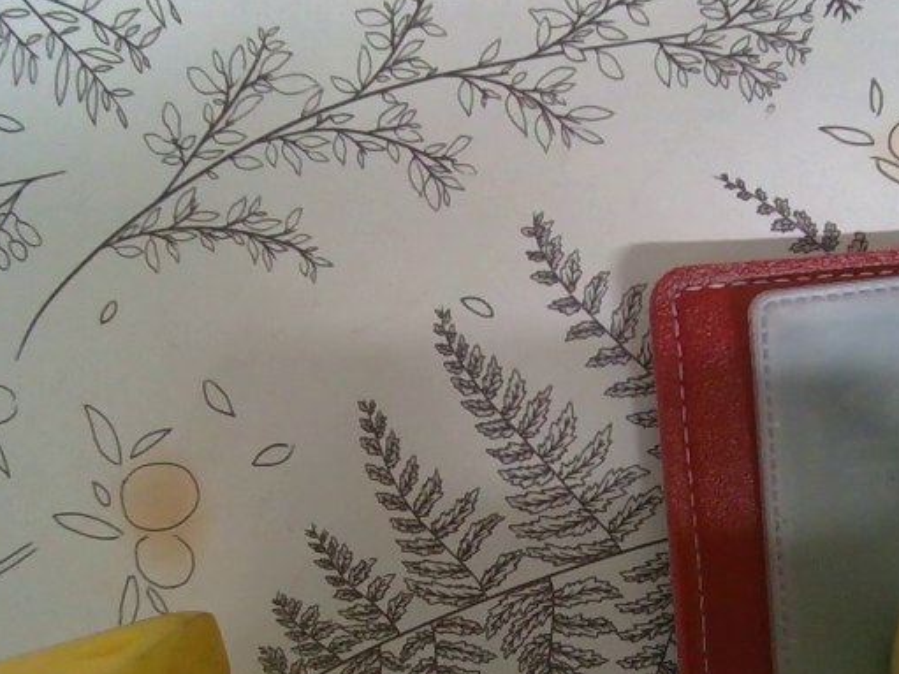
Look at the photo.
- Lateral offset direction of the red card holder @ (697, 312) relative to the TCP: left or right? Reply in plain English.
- To center on the red card holder, the arm must translate right.
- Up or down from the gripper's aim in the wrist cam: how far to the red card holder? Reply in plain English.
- To line the gripper up with the red card holder in its own frame, it must move 41 mm up.
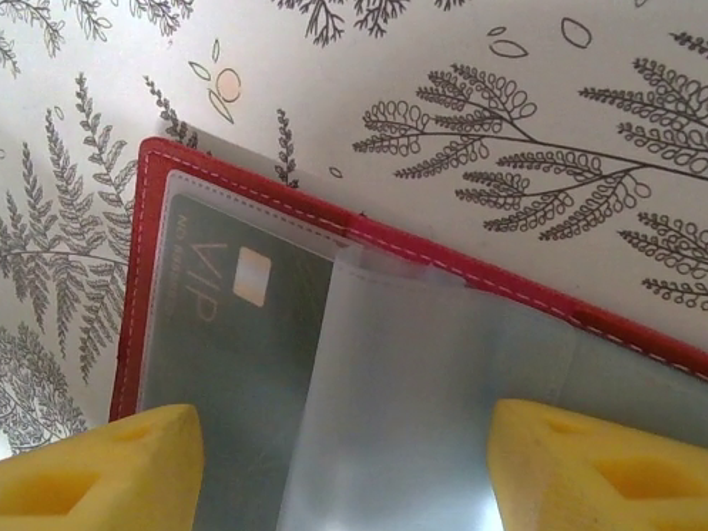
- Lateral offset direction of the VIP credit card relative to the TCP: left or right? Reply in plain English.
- To center on the VIP credit card, the arm must translate left.
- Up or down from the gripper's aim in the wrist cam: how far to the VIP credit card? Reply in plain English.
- To line the gripper up with the VIP credit card in its own frame, it must move 7 mm up.
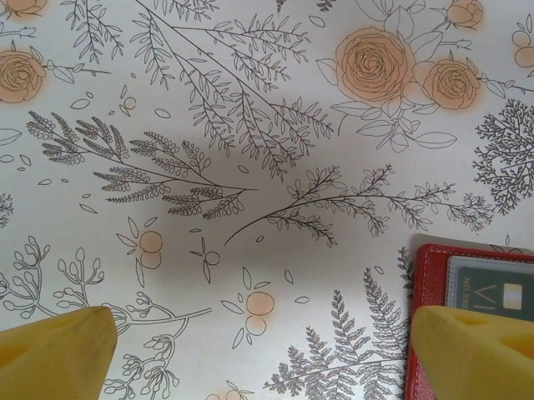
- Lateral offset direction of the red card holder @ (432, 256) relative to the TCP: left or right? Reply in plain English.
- To center on the red card holder, the arm must translate right.
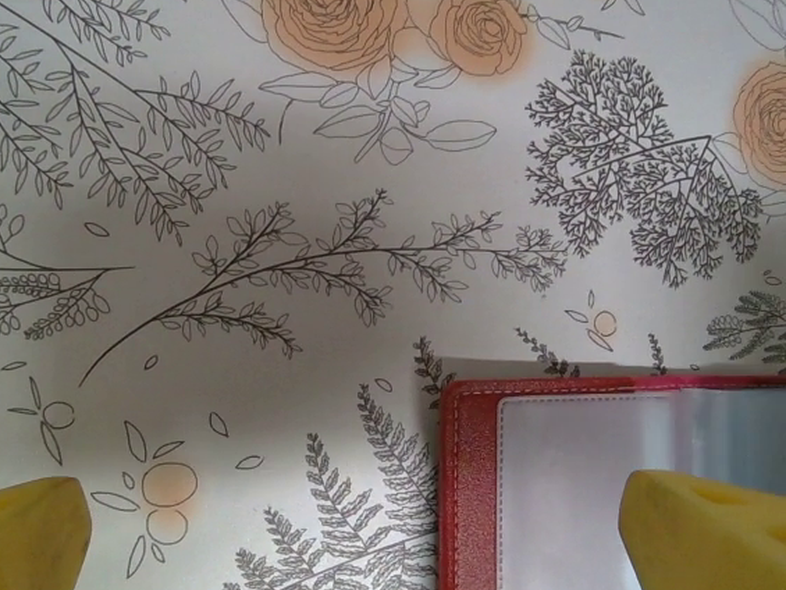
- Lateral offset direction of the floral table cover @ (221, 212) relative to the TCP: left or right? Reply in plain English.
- To center on the floral table cover, the arm must translate left.
